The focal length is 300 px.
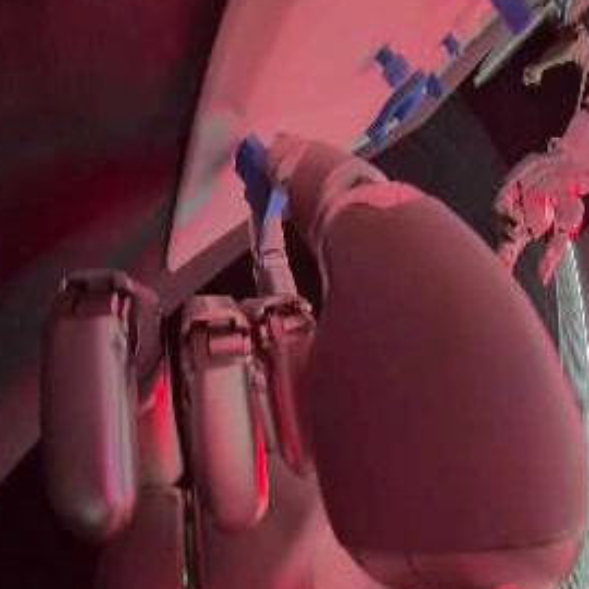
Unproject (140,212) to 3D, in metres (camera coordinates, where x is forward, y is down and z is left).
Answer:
(0.124, -0.028, 0.071)

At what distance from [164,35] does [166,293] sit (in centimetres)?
17.6

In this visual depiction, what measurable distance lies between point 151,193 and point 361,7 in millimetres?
103

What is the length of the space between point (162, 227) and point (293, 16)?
0.111 m

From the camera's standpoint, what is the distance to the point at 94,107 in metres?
0.069

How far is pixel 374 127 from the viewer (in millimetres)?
276

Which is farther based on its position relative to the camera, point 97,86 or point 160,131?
point 160,131

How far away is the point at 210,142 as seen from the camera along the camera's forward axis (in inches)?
4.51

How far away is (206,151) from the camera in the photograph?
0.117m

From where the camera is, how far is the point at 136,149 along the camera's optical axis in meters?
0.094

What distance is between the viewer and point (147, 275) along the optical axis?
174 millimetres

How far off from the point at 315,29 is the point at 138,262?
0.131m

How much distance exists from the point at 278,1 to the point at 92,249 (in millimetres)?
109

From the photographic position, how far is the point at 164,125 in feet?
0.314

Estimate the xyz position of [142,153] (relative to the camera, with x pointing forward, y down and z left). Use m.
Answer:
(0.098, -0.040, 0.057)

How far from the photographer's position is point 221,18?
7.4 centimetres

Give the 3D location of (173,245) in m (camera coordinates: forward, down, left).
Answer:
(0.163, -0.022, 0.070)

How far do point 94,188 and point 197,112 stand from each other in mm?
43

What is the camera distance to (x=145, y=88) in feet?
0.252
